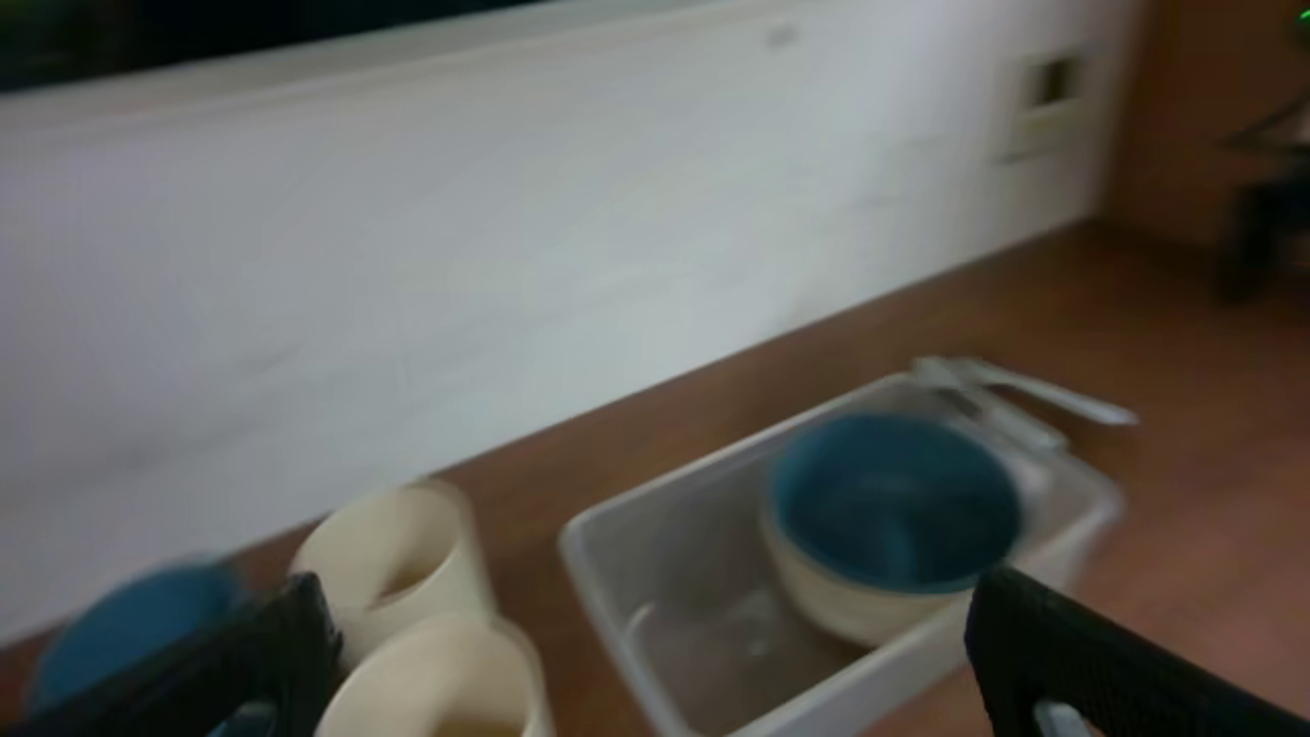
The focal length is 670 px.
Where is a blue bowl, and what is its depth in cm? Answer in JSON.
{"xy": [893, 494], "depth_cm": 51.8}
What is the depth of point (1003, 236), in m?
0.926
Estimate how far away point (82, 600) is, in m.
0.572
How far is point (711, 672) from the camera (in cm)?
45.0
